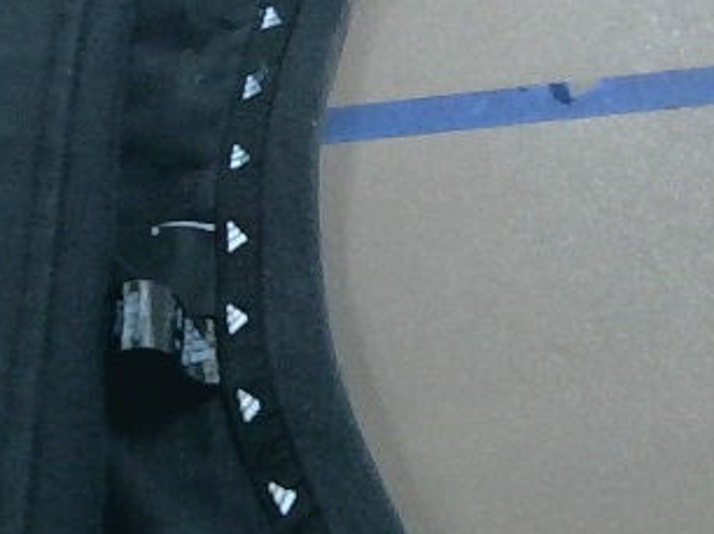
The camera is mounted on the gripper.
Prompt: Estimate how far from the lens the spot at pixel (211, 376) is. Report lengths in cm.
Response: 21.2

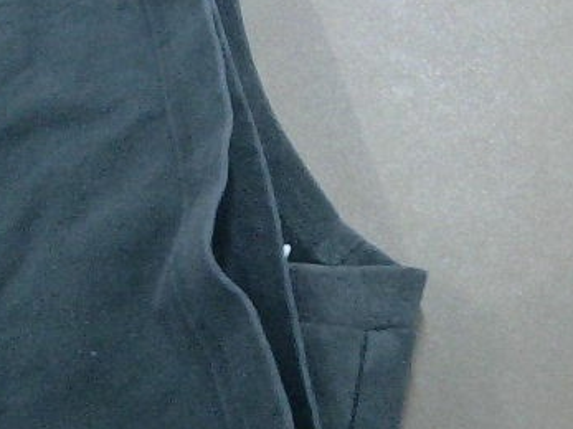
Prompt: Estimate how far from the lens the spot at pixel (517, 193) is. Report lengths in cm.
Response: 20.5

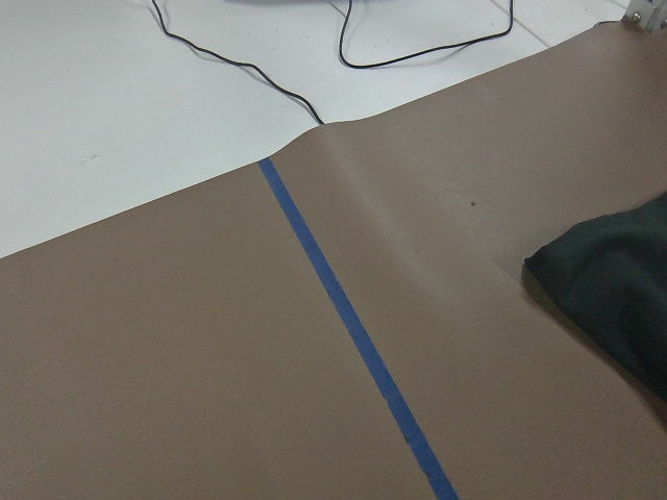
Prompt: Estimate how far from the lens the spot at pixel (282, 130) is. Report lengths in cm.
Response: 55.2

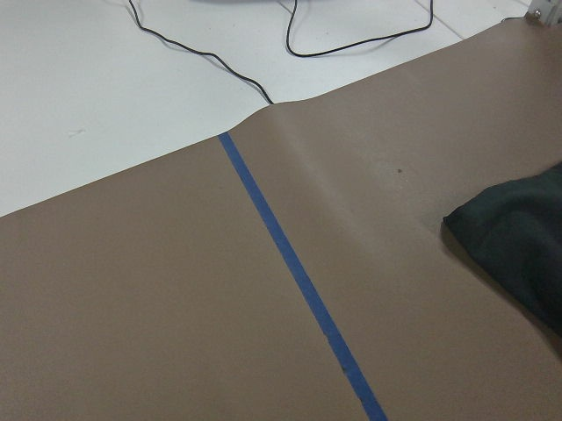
Prompt: Estimate how far from the lens the spot at pixel (544, 225) is. Report lengths in cm.
Response: 30.2

